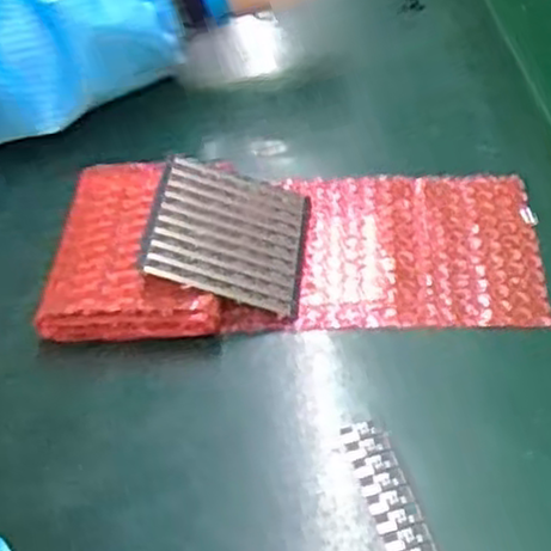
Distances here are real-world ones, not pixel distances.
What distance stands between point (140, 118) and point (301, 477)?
13.39 inches

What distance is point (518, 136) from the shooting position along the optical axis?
627 millimetres

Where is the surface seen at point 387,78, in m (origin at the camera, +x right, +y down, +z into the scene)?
(0.085, -0.147, 0.654)

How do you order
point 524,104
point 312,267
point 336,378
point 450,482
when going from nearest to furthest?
1. point 450,482
2. point 336,378
3. point 312,267
4. point 524,104

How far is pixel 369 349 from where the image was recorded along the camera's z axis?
44.7 centimetres

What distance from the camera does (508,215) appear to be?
0.50 m

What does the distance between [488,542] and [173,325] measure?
0.630 feet

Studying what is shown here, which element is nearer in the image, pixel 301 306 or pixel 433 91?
pixel 301 306

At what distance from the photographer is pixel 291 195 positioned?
526 millimetres

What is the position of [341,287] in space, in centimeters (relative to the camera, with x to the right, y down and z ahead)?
(3.7, 0.7, 47.6)

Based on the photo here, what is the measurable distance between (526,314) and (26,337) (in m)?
0.27

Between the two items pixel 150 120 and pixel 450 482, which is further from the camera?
pixel 150 120

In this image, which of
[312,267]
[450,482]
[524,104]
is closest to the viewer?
[450,482]

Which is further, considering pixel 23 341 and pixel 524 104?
pixel 524 104

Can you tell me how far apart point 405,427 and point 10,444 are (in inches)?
7.72

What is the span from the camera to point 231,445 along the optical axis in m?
0.42

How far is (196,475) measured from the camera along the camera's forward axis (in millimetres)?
407

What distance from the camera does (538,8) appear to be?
3.470 feet

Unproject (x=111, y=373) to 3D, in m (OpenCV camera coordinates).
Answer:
(-0.085, 0.052, 0.460)

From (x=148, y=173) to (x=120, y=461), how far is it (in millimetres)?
180

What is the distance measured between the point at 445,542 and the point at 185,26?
15.15 inches

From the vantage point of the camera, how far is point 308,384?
17.11 inches

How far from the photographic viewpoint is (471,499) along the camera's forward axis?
38.0 cm
